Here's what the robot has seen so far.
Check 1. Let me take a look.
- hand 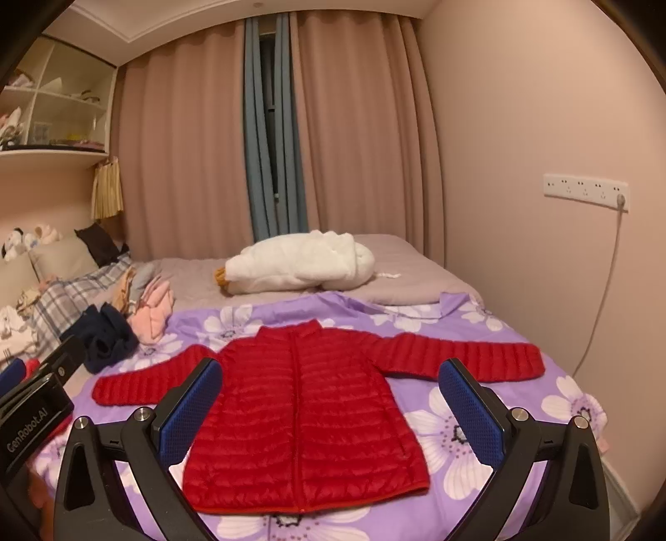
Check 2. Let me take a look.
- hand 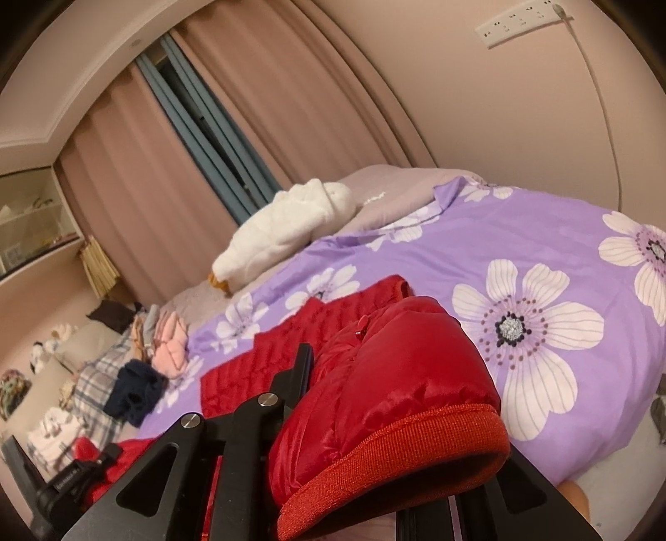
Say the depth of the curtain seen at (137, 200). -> About 127.3 cm.
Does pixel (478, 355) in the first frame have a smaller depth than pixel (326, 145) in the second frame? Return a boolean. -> True
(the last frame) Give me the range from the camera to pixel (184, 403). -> About 56.2 cm.
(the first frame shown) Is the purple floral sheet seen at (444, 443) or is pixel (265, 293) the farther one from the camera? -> Pixel (265, 293).
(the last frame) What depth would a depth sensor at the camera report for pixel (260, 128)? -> About 122.3 cm.
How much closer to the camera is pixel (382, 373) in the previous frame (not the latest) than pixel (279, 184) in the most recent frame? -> 88.6 cm.
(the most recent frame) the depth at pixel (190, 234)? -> About 142.7 cm.
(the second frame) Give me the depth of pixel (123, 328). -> About 118.2 cm.
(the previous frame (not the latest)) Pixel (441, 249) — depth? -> About 158.7 cm.
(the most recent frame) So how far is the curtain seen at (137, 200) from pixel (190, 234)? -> About 48.6 cm.
